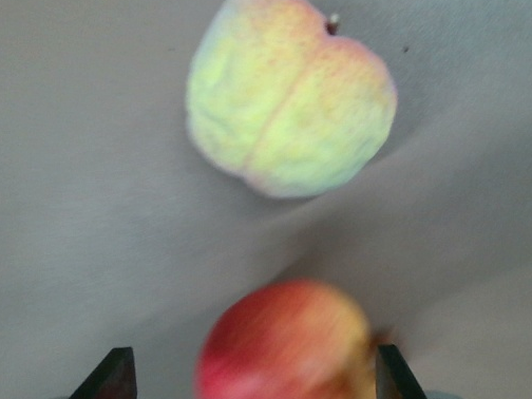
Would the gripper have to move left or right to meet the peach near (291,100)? Right.
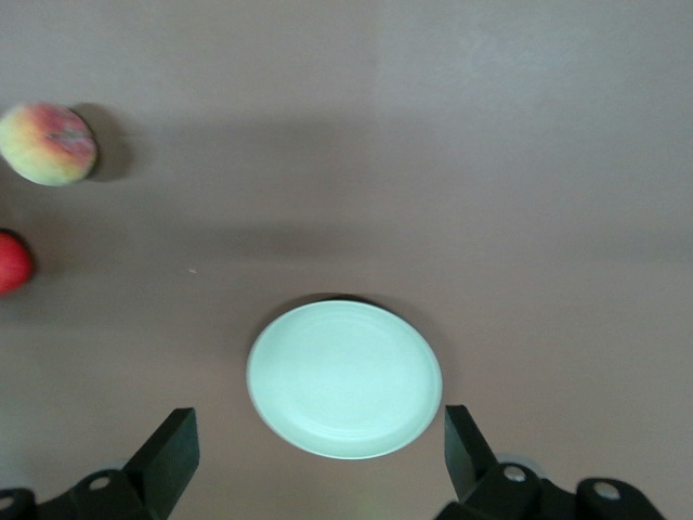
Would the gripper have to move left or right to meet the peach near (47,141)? Left.
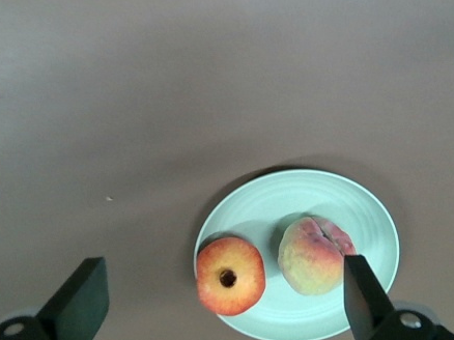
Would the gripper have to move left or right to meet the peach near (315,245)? Right.
